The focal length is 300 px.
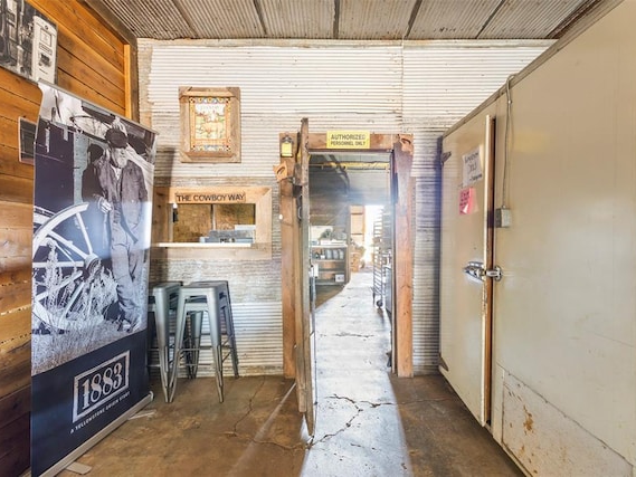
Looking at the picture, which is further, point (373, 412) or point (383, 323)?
point (383, 323)

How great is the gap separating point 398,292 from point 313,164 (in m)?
3.44

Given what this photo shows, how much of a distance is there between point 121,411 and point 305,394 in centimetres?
123

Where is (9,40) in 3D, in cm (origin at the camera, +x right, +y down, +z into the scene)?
(-158, -101, 158)

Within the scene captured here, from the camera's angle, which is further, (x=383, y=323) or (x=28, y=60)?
(x=383, y=323)

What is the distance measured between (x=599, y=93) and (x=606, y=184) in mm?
327

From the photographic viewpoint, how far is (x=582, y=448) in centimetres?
110

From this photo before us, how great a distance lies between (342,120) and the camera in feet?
8.39

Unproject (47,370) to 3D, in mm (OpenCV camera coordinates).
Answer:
(-1366, 667, 1548)

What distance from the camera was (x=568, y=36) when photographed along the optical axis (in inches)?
45.0

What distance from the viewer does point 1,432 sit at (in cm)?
152

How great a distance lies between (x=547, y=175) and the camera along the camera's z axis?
1.27 meters

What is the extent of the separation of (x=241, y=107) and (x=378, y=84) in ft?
3.89

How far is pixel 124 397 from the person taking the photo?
2021 mm

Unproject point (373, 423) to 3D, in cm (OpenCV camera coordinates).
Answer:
(37, 122, 195)

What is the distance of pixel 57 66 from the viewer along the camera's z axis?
1.89 meters

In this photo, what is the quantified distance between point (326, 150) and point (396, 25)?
43.7 inches

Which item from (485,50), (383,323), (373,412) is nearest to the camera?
(373,412)

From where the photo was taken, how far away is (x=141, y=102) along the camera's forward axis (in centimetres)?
257

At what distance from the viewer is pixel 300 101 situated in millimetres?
2554

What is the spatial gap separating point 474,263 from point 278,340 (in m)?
1.71

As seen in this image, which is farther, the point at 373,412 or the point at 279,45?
the point at 279,45

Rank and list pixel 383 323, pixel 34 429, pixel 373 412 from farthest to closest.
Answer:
pixel 383 323 > pixel 373 412 > pixel 34 429
